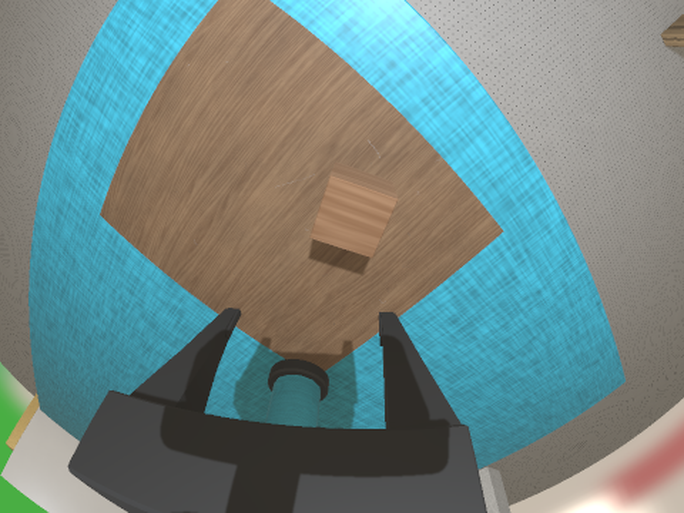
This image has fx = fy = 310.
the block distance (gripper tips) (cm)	11.6
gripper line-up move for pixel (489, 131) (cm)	right: 15.0, up: 7.5
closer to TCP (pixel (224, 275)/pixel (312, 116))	pixel (312, 116)
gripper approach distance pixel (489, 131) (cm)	17.5
